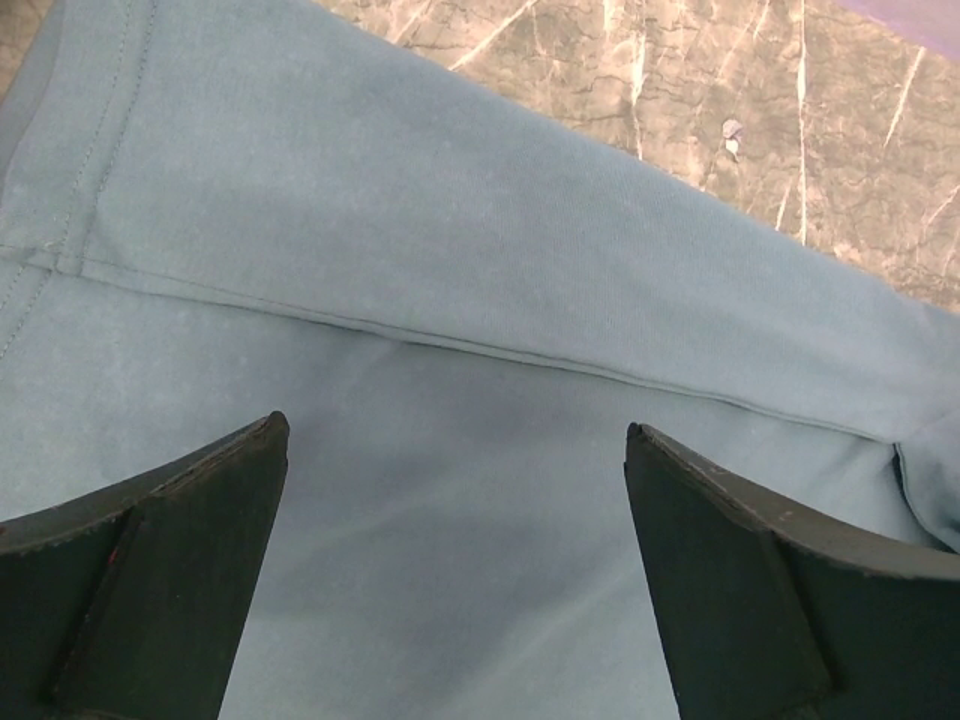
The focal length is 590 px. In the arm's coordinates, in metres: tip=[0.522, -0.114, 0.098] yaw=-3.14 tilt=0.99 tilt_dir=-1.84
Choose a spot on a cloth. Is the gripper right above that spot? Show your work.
Cloth: pixel (264, 213)
Where the gripper would land: (385, 420)
Offset right in the image ≈ -0.046 m
Offset up in the image ≈ 0.073 m
Image right, in the arm's axes = (cos(yaw), sin(yaw)) = (cos(-3.14), sin(-3.14)) = (-1.000, -0.002)
Image up, in the arm's axes = (-sin(yaw), cos(yaw)) = (0.002, -1.000)
Move = offset right × image right + offset up × image up = -0.046 × (-1.000, -0.002) + 0.073 × (0.002, -1.000) = (0.046, -0.073) m
New position = tip + move = (0.522, -0.114) + (0.046, -0.073) = (0.568, -0.187) m
Length of the move = √(0.046² + (-0.073)²) = 0.086 m
Lined up (within 0.02 m)? 0.086 ≥ 0.02, so no
